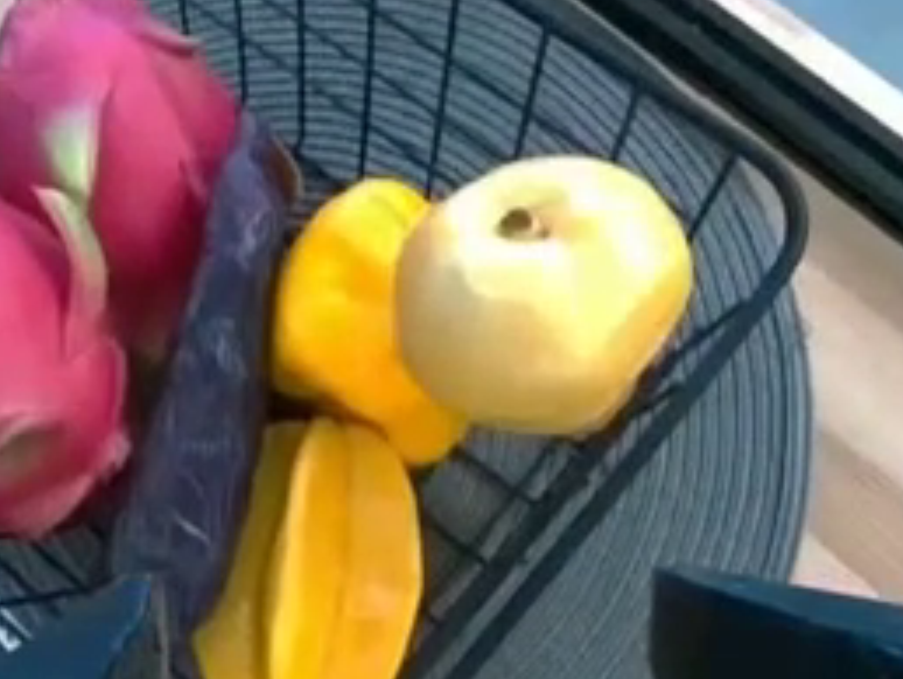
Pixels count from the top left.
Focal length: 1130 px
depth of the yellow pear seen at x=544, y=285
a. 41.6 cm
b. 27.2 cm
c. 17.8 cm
b

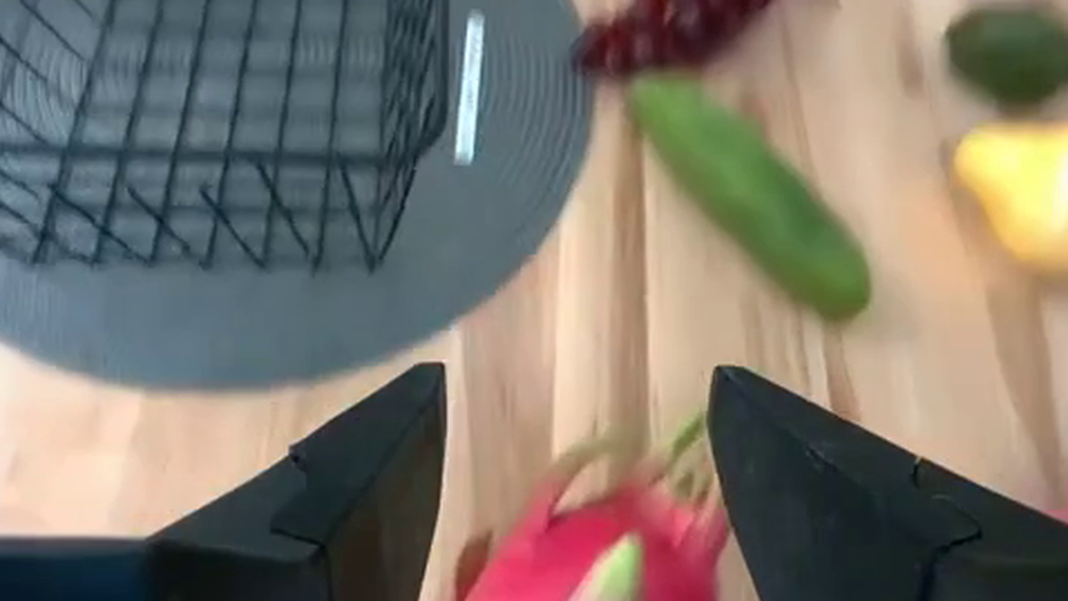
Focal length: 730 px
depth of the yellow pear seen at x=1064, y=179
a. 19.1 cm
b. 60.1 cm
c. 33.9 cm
c

